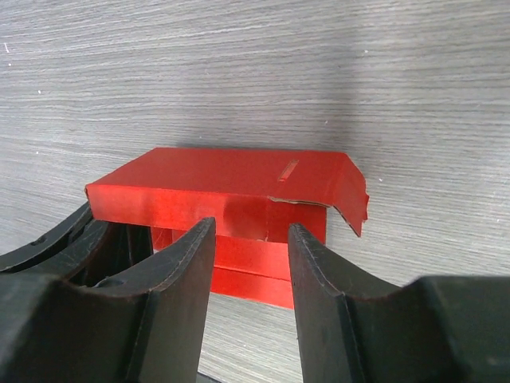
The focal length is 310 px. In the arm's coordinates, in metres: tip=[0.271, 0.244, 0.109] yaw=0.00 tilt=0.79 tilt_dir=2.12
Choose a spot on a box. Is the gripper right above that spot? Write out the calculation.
Box: at (257, 191)
Spot straight below the gripper: (262, 221)
Error right in the image ≈ -0.005 m
Error up in the image ≈ 0.014 m
Image right, in the arm's axes = (cos(yaw), sin(yaw)) = (cos(0.00), sin(0.00)) = (1.000, 0.000)
Image up, in the arm's axes = (-sin(yaw), cos(yaw)) = (0.000, 1.000)
Move = error right × image right + error up × image up = -0.005 × (1.000, 0.000) + 0.014 × (0.000, 1.000) = (-0.005, 0.014) m
Goal = tip + move = (0.271, 0.244) + (-0.005, 0.014) = (0.266, 0.258) m
Distance to move = √((-0.005)² + 0.014²) = 0.015 m
Lined up (within 0.02 m)? 0.015 < 0.02, so yes
